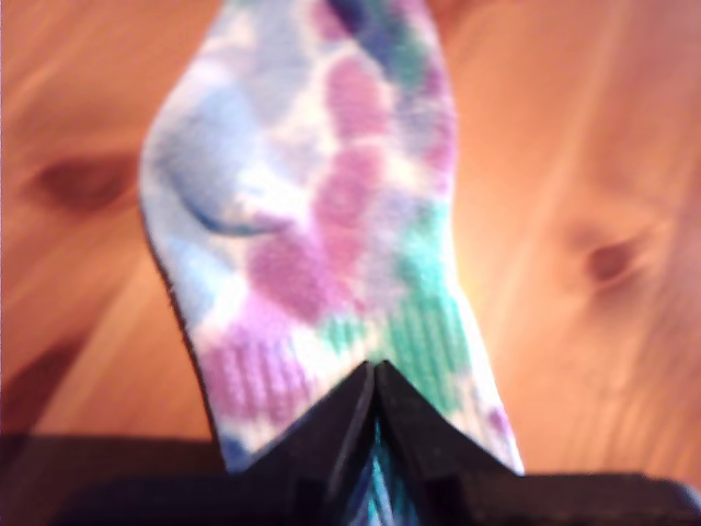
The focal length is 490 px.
Estimate the distance between the camera and the sock at 318,219. In metres, please. Tell me briefly.

Around 0.130 meters.

Estimate the real-world distance between point 502,284 and the sock at 318,219. In metres, please. Tell me briefly.

About 0.055 meters, straight-line.

Give the depth of point 510,461 relative to the camera. In metres, please. Tell me briefly.

0.127 meters from the camera.

Let me know whether point 236,244 is farther from the camera than 0.2 meters. (yes/no)

no

Could you estimate how far point 98,42 is from the camera (metres)? Tell me briefly.

Depth: 0.130 meters.

please estimate depth for point 420,276
In metres, please. Tell me briefly.

Approximately 0.131 meters.

Depth reading at point 502,284 (metres)? Tell me briefly.

That's 0.139 meters.

